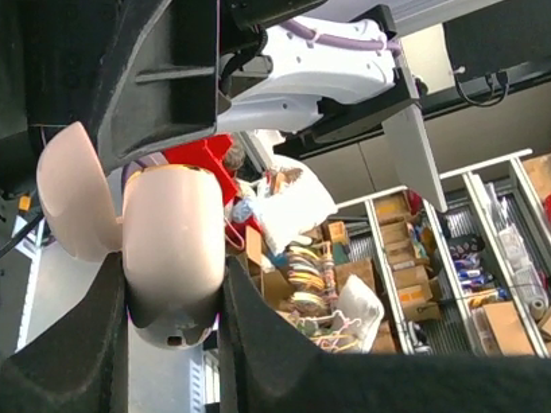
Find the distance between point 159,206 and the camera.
Point 159,206 lies at roughly 11.7cm from the camera.
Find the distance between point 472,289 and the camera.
Point 472,289 lies at roughly 398.5cm from the camera.
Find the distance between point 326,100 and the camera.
Point 326,100 lies at roughly 54.0cm from the camera.
